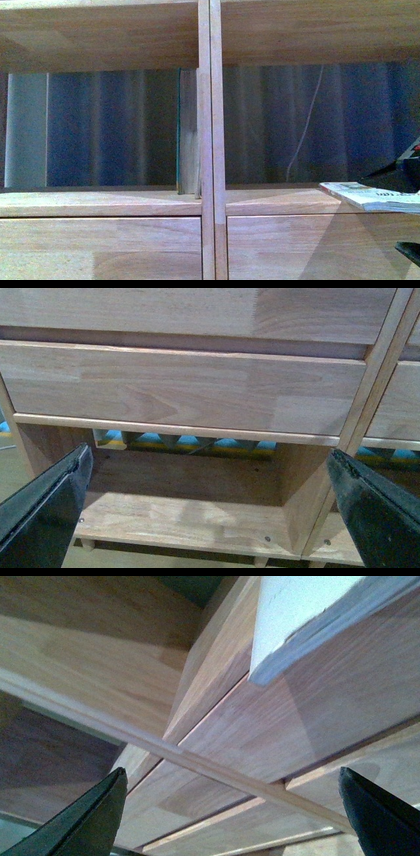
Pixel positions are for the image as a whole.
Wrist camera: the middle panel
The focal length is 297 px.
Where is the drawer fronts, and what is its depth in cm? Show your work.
Position in the image: (168, 387)
Edge pixels: (4, 377), (352, 399)
Apparent span = sqrt((352 - 4)^2 + (399 - 377)^2) = 349 px
True span: about 53.7 cm
Distance = focal length * true span / apparent span = 297 * 53.7 / 349 = 45.7 cm
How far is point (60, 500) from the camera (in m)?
0.080
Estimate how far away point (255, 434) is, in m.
0.477
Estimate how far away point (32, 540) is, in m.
0.069
